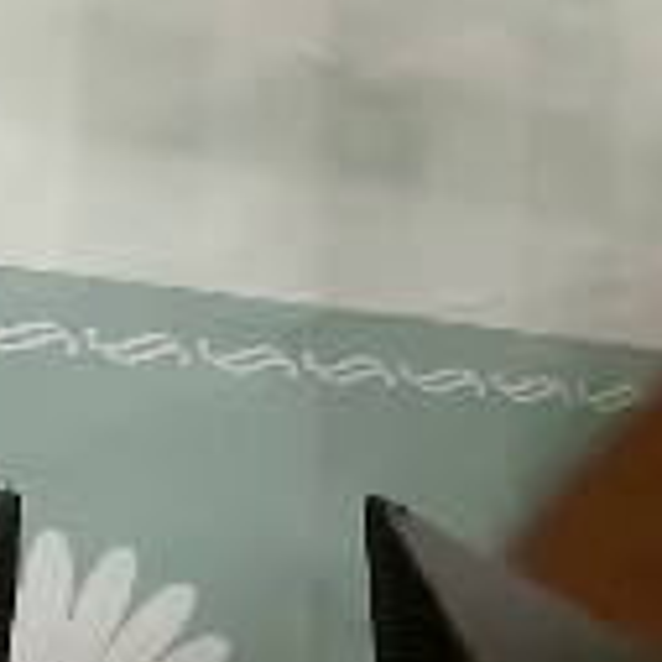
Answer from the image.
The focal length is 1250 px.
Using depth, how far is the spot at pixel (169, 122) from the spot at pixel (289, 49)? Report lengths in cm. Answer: About 4.8 centimetres
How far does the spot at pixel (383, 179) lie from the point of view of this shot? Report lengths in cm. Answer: About 40.0 centimetres
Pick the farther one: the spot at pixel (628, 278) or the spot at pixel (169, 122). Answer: The spot at pixel (628, 278)
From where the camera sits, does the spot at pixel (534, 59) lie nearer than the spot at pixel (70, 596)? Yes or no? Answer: No
